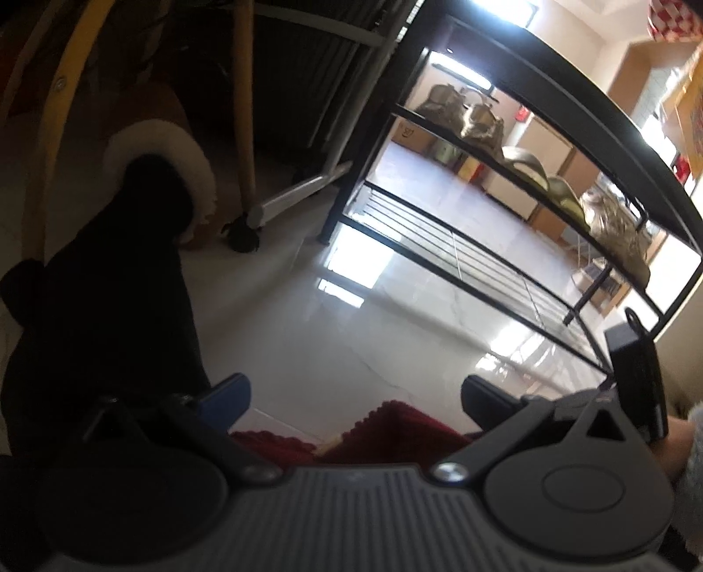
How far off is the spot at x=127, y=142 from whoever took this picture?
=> ~257 mm.
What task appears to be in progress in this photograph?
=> Possibly tidying footwear
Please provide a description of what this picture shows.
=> A dark gripper is positioned above a glossy, light-colored tiled floor, with a dark red fabric item between its jaws, a black metal rack holding shoes on the right, and a person's dark-clothed leg with fleece-trimmed footwear on the left.
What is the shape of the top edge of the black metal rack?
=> The top edge of the rack appears curved, like an arch.
